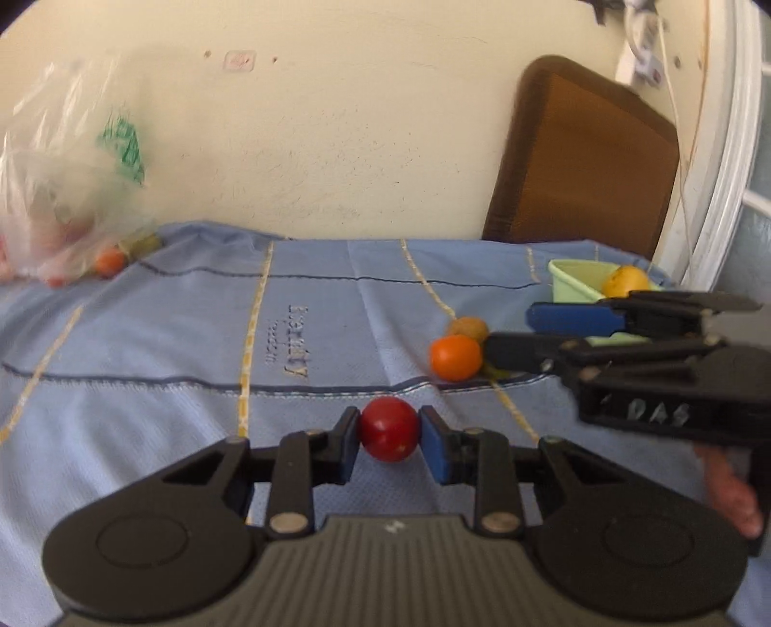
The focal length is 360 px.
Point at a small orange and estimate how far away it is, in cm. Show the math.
Location: (453, 356)
Edges: (456, 334), (456, 381)
Size in pixels = 381 - 334 = 47 px
Real size ≈ 2.8 cm
Depth = focal length * real size / size in pixels = 360 * 2.8 / 47 = 21.4 cm
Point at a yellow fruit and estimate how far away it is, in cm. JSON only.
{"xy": [627, 279], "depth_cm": 32.4}
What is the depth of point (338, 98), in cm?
32.4
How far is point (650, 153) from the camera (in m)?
0.407
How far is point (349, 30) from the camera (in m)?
0.279
